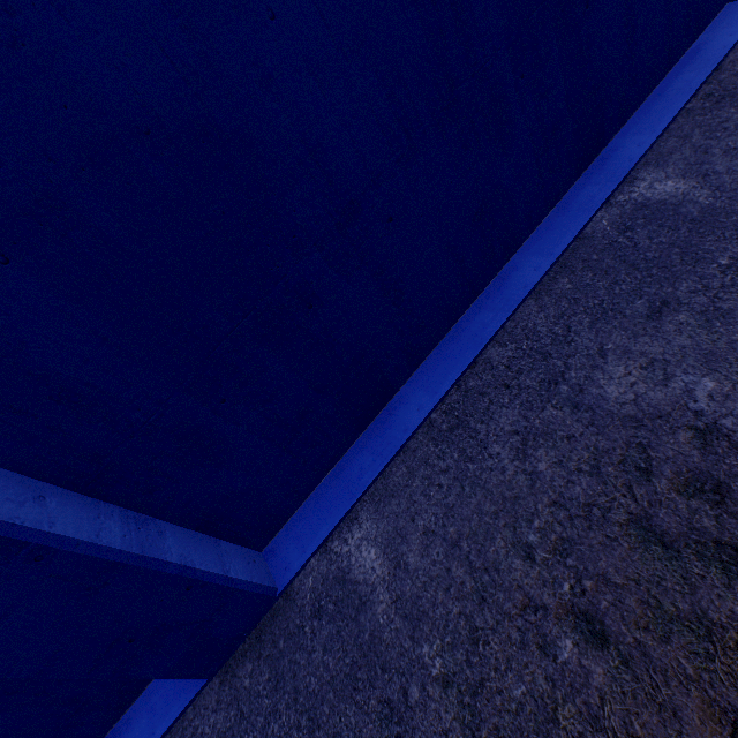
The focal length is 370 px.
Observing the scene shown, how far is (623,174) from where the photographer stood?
4.14 metres

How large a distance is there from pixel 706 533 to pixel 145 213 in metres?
3.87

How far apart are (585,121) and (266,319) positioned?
13.9 feet

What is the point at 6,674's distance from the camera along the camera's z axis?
2281 millimetres

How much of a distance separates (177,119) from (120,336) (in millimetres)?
1362

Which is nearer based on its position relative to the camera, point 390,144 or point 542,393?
point 390,144

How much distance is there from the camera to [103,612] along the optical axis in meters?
2.50

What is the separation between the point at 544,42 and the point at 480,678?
17.2ft

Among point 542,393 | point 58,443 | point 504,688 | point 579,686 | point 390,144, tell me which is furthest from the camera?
point 542,393

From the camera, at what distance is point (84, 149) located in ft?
6.52

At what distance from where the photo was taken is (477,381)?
3654mm

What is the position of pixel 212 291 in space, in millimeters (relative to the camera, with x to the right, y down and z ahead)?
(-1107, -551, 2613)

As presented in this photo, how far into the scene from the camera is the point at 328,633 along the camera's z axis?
9.94ft

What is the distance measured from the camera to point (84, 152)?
1.99 metres

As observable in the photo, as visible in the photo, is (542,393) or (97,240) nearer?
(97,240)

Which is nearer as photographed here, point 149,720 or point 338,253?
point 338,253

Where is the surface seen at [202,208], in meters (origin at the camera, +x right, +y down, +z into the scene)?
(-1.08, -1.04, 2.39)

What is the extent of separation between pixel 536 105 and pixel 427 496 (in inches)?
155

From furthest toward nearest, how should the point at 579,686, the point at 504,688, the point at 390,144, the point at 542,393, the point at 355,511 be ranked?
the point at 355,511 → the point at 542,393 → the point at 390,144 → the point at 504,688 → the point at 579,686

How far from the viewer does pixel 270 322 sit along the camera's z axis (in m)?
2.94

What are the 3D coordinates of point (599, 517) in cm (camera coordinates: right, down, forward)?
(157, 101, 252)

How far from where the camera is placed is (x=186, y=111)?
217 centimetres

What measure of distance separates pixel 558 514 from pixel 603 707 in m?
1.02
